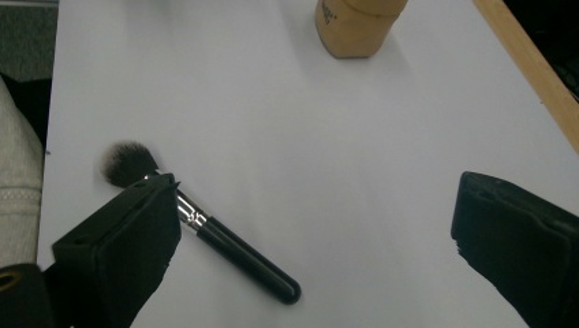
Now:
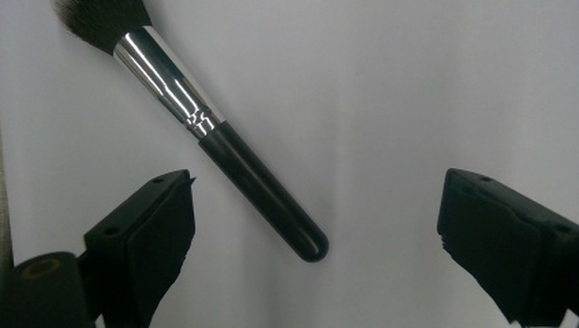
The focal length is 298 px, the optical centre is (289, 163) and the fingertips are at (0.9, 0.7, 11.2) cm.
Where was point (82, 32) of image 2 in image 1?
[118, 178]
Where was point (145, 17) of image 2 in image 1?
[154, 165]
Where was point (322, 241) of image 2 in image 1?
[296, 286]
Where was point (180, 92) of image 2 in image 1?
[182, 202]
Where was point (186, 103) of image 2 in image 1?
[186, 208]
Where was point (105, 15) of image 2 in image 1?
[133, 167]
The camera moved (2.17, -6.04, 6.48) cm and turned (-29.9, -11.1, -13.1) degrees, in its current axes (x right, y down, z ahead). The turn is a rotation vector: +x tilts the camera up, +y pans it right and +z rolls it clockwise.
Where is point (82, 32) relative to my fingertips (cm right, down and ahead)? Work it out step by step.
In image 1: (118, 178)
Lens distortion: small
Without the rotation = (118, 178) rotated by (29.9, 11.1, 13.1) degrees = (189, -19)
Shift in x = 189 - 82 = 107 px
Pixels from centre = 189 - 289 = -100 px
Depth = (focal length * move right - pixels from centre * move ahead) / shift = (298 * 2.17 - (-100) * 6.48) / 107 = (646.66 - (-648)) / 107 = 1294.66 / 107 = 12.1 cm
Right of the camera = (x - centre x) * depth / focal length = (82 - 289) * 12.1 / 298 = -8.4 cm
Down from the camera = (y - centre y) * depth / focal length = (32 - 163) * 12.1 / 298 = -5.3 cm
Offset = (right, down, depth) - fingertips = (-8.4, -5.3, 12.1) - (0.9, 0.7, 11.2) = (-9.3, -6.0, 0.9) cm
Would the fingertips close on that exact spot? no
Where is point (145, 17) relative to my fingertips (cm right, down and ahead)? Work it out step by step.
In image 1: (154, 165)
Lens distortion: small
Without the rotation = (154, 165) rotated by (29.9, 11.1, 13.1) degrees = (225, -28)
Shift in x = 225 - 145 = 80 px
Pixels from centre = 225 - 289 = -64 px
Depth = (focal length * move right - pixels from centre * move ahead) / shift = (298 * 2.17 - (-64) * 6.48) / 80 = (646.66 - (-414.72)) / 80 = 1061.38 / 80 = 13.3 cm
Right of the camera = (x - centre x) * depth / focal length = (145 - 289) * 13.3 / 298 = -6.4 cm
Down from the camera = (y - centre y) * depth / focal length = (17 - 163) * 13.3 / 298 = -6.5 cm
Offset = (right, down, depth) - fingertips = (-6.4, -6.5, 13.3) - (0.9, 0.7, 11.2) = (-7.3, -7.2, 2.1) cm
Would the fingertips close on that exact spot? no
